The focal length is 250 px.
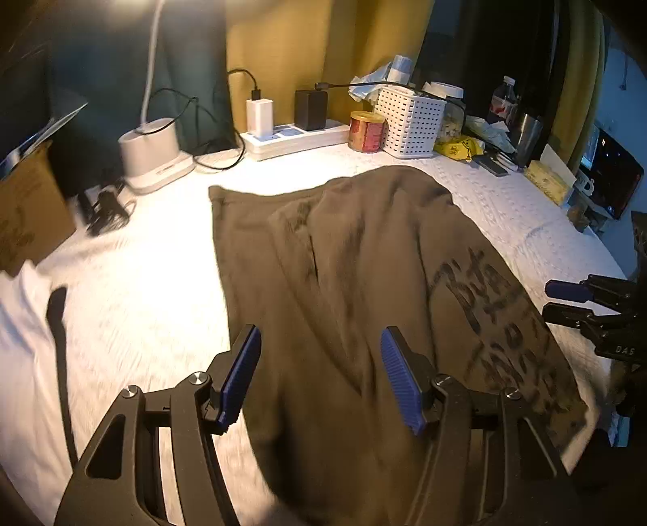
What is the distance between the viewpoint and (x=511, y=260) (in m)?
0.231

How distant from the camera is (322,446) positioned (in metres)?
0.108

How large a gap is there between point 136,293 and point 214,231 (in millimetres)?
91

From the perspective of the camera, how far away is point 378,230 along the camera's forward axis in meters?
0.209

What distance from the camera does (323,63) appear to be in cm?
29.1

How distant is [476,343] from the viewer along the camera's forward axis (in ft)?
0.506

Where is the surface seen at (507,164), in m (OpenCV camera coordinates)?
(0.429, -0.238, 0.418)

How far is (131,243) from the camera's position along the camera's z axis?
0.642 feet

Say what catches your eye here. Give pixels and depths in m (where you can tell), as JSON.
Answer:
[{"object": "dark strap", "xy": [58, 325]}, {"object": "red can", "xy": [366, 131], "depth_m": 0.341}, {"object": "white textured bedcover", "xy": [141, 283], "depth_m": 0.169}, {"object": "printed design", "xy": [477, 291], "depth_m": 0.185}]

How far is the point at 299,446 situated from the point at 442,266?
6.96 inches

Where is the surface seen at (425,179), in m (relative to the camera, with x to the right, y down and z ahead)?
(0.118, -0.101, 0.255)

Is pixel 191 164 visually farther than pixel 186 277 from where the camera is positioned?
Yes

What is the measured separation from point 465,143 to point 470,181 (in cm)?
10.0

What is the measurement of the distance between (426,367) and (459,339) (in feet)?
0.325

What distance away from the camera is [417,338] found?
0.149m

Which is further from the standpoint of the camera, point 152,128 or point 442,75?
point 442,75

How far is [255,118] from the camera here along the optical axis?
299 mm
